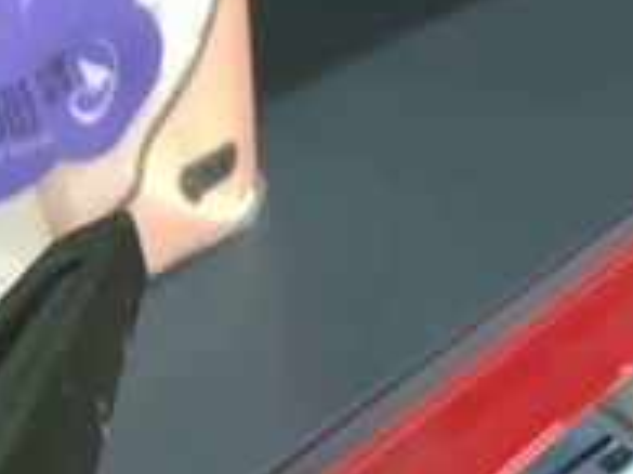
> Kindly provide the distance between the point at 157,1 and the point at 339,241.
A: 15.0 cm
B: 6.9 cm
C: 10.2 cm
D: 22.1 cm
C
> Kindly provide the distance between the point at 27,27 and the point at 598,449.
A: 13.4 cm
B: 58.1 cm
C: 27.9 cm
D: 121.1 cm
B
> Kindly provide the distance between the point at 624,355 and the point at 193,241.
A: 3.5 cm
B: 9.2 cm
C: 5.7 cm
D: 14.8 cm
D
